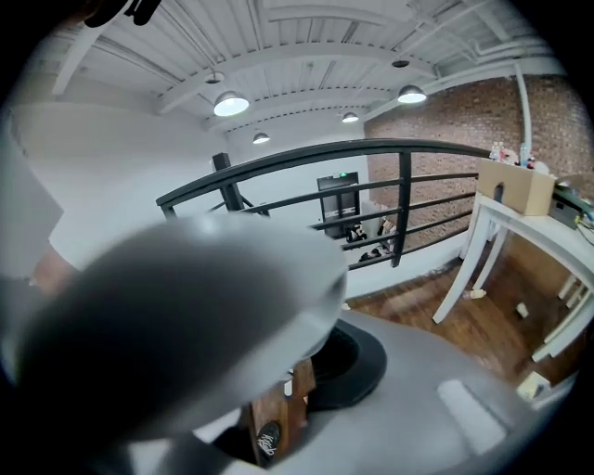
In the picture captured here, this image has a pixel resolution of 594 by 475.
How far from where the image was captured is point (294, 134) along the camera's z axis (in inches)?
190.51

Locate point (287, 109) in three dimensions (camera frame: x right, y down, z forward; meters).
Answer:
(-0.213, -4.431, 3.986)

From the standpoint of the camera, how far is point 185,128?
2238 millimetres

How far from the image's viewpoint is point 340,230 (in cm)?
690.2

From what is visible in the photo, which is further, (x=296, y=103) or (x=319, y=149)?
(x=296, y=103)

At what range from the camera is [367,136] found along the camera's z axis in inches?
192.79

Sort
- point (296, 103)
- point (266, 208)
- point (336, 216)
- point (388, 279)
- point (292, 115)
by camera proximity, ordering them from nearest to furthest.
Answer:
point (266, 208), point (388, 279), point (296, 103), point (292, 115), point (336, 216)

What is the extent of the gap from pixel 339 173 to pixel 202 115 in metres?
5.354

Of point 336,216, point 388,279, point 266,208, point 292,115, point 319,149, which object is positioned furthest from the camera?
point 336,216

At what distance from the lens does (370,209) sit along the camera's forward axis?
5577 millimetres

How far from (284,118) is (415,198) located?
5.429 m

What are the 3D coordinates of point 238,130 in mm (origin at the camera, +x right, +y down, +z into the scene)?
(-2137, -4095, 4584)

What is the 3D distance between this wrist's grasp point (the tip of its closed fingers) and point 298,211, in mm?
6069

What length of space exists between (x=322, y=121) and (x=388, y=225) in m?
4.825

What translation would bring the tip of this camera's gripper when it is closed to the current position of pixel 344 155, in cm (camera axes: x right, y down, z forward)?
(25.4, -43.3, 49.5)

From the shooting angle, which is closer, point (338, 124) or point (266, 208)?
point (266, 208)

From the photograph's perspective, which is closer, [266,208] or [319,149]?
[319,149]

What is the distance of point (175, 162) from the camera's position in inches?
81.99

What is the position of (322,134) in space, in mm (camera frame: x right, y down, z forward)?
(1169, -3979, 4879)

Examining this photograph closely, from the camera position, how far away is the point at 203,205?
9.808ft

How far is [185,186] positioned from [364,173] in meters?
6.801

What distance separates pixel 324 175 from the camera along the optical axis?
562.2 cm

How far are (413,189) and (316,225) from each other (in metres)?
4.667

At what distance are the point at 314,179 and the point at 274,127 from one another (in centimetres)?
264.5

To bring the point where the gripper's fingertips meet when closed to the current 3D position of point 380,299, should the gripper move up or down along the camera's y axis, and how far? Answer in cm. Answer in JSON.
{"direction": "down", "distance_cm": 41.8}

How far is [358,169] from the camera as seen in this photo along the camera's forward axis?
5586 millimetres

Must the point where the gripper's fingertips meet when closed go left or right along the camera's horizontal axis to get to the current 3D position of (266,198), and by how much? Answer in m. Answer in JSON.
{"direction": "left", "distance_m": 1.108}
